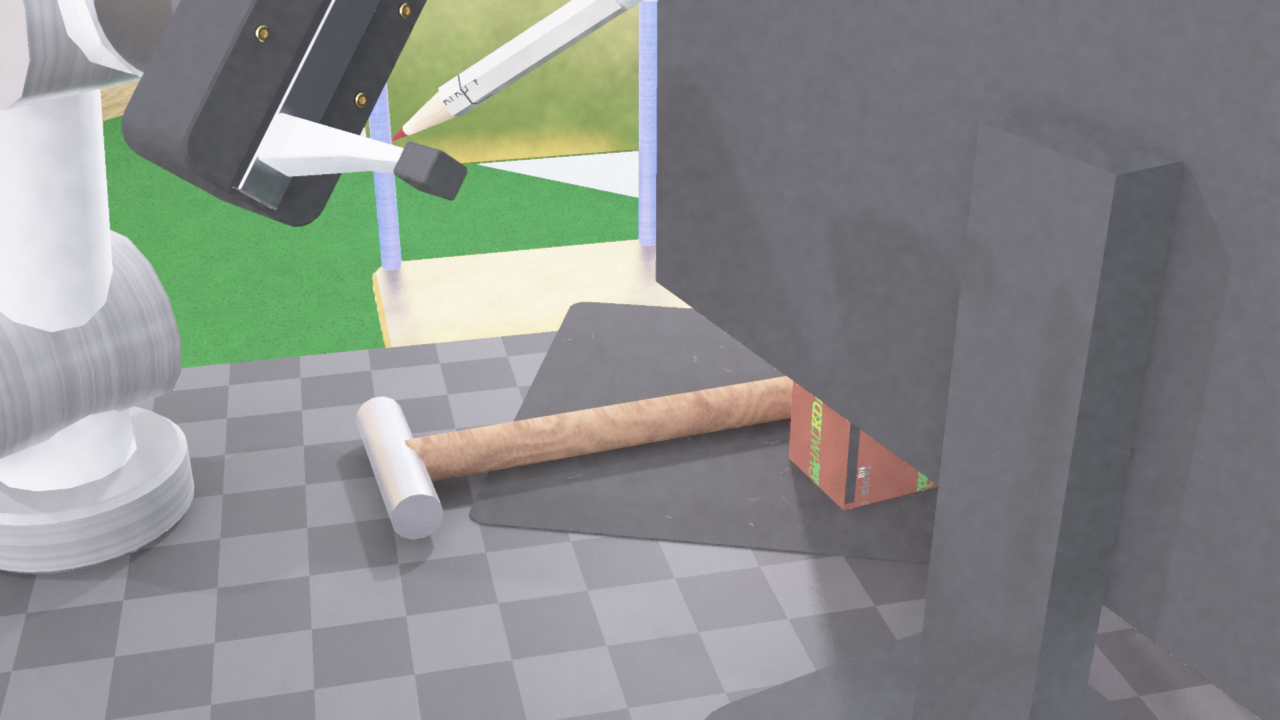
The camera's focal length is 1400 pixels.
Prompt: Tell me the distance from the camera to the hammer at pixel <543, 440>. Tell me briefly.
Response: Approximately 76.7 cm.

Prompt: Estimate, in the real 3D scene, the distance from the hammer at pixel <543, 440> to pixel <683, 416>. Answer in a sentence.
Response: They're about 8.2 cm apart.

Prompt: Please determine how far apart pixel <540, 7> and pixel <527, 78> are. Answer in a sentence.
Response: I'd say 9.9 cm.

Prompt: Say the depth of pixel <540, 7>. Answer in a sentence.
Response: It's about 189.6 cm away.

